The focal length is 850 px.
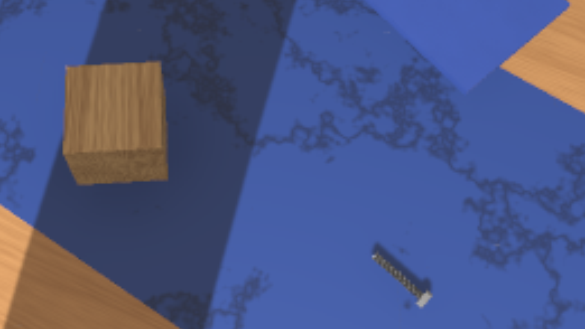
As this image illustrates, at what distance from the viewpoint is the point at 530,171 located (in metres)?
0.46

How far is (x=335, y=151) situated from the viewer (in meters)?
0.46

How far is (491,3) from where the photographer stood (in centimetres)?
49.0

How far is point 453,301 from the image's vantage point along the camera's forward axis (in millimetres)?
432

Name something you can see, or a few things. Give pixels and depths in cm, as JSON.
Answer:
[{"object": "block", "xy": [115, 124], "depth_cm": 40.2}, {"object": "bolt", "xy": [404, 280], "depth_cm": 42.8}, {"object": "tile", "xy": [462, 1], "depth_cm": 48.9}]
